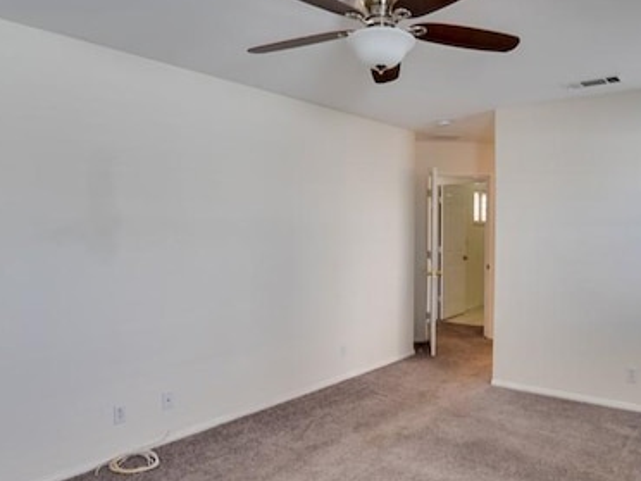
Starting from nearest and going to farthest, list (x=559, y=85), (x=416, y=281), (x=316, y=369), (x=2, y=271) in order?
(x=2, y=271)
(x=559, y=85)
(x=316, y=369)
(x=416, y=281)

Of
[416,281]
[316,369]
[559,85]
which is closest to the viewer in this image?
[559,85]

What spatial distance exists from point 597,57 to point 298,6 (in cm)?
191

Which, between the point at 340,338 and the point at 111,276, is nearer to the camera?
the point at 111,276

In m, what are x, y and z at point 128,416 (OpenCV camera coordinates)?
(-1.18, 1.11, 3.50)

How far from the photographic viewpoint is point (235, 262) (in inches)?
160

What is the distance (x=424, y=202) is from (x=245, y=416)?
11.3 ft

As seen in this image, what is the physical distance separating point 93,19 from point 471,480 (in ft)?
10.6

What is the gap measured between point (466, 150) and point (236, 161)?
11.7 feet

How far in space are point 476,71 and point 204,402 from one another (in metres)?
3.02

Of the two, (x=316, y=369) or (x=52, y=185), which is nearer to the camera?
(x=52, y=185)

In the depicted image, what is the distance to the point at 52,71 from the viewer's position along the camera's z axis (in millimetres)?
3170

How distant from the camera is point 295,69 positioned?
3.60 meters

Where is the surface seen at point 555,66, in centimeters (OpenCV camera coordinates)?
(157, -116, 326)

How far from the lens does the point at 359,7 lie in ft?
7.69

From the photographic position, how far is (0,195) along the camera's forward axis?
9.90ft

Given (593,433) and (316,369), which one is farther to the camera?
(316,369)

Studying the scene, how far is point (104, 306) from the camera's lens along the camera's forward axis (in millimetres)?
3395

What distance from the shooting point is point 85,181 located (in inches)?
131

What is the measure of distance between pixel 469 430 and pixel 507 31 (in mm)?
2647

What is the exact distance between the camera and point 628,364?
3.85 meters

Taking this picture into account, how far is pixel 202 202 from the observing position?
152 inches

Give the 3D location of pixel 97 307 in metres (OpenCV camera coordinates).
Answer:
(-1.31, 0.41, 3.37)
